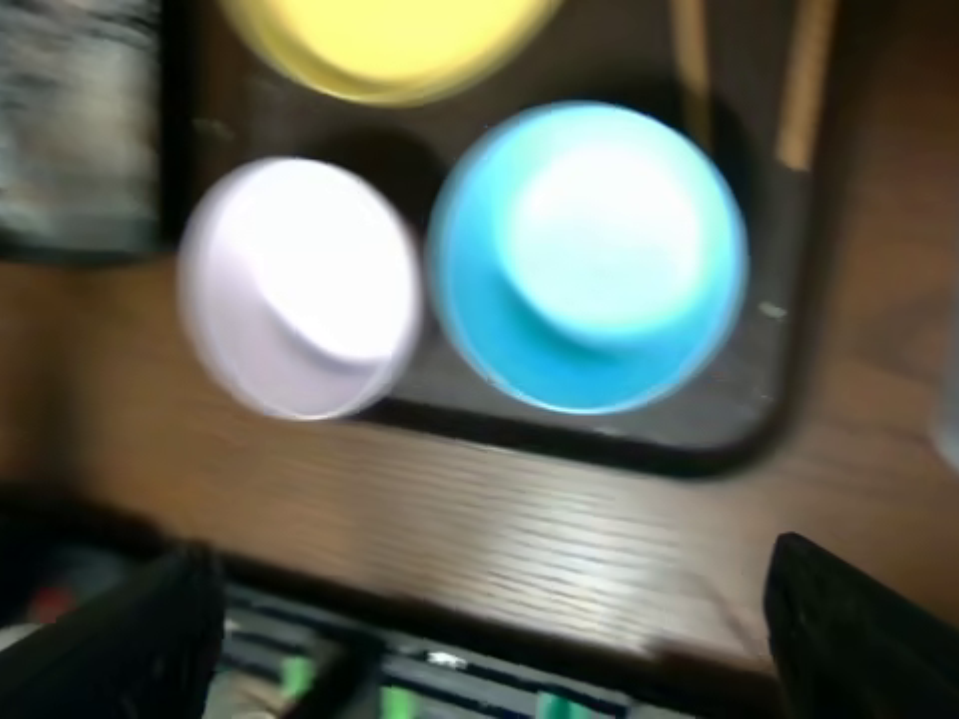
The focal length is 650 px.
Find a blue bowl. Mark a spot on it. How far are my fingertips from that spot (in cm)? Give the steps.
Where the fingertips would meet: at (480, 594), depth ~ 9.5 cm
Blue bowl: at (586, 254), depth ~ 29.1 cm
Forward = object depth - fingertip depth = 29.1 - 9.5 = 19.6 cm
Right of the fingertips ~ 4.7 cm
Down from the fingertips ~ -8.0 cm
Total distance = sqrt(forward**2 + right**2 + down**2) = sqrt(19.6**2 + 4.7**2 + (-8.0)**2) = 21.7 cm
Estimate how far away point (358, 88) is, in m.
0.313
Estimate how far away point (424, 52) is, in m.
0.305
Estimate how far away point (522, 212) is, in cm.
29.1
